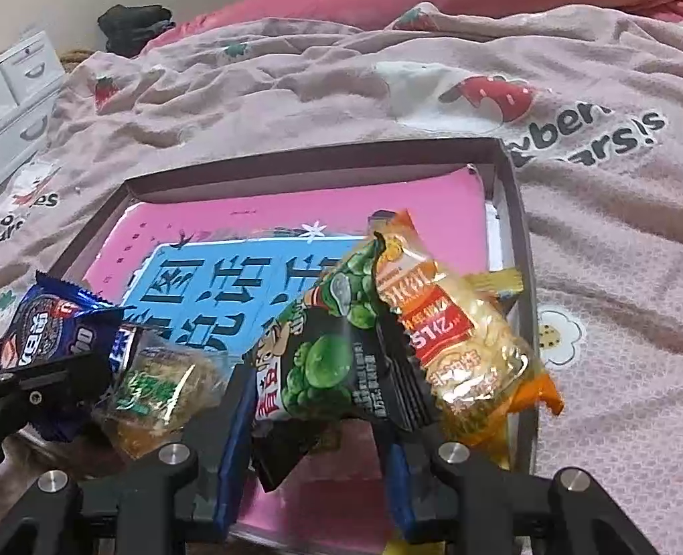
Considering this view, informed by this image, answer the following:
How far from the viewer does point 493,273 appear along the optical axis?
163 mm

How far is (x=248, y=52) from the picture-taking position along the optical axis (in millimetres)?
505

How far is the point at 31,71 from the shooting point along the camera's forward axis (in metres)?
1.069

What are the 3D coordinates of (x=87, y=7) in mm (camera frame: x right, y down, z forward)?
(-1340, -1455, 1535)

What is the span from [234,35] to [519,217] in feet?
1.818

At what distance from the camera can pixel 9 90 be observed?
99.7 centimetres

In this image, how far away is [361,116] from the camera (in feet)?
1.130

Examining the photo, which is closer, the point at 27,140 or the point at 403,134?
the point at 403,134

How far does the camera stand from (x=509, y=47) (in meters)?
0.336

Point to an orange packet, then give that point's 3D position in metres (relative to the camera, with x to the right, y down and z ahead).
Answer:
(461, 337), at (0.032, 0.016, 0.104)

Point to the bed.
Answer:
(655, 309)

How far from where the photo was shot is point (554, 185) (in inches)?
8.58

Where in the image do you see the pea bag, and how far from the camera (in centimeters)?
[331,371], 9.3 centimeters

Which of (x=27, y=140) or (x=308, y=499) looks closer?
(x=308, y=499)

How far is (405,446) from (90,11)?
2.483 meters

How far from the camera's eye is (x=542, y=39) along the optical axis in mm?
331

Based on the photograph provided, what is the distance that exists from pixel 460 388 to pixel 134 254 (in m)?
0.267

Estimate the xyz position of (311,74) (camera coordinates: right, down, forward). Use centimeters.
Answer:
(-2.9, -20.6, 38.2)

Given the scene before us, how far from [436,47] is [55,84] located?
1.552m

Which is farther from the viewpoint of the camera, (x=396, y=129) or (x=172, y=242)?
(x=396, y=129)
